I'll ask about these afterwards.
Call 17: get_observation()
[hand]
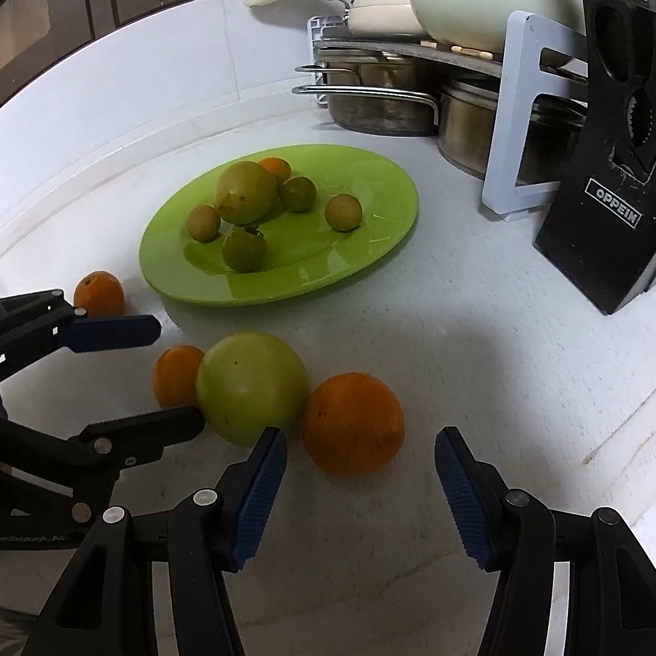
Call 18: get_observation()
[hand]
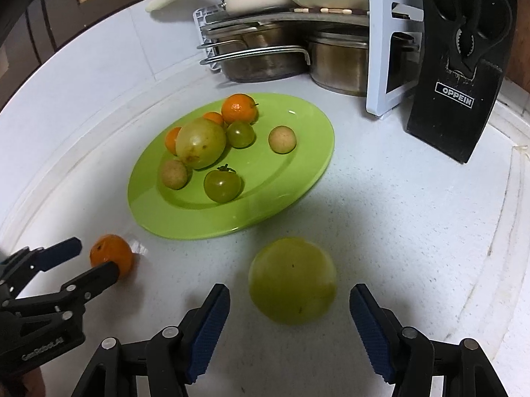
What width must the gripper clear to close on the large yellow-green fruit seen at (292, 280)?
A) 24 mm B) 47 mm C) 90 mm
B) 47 mm
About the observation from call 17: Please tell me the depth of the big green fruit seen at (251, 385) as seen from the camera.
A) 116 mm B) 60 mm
A) 116 mm
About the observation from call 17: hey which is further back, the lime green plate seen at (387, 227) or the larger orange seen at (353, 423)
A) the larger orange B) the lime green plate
B) the lime green plate
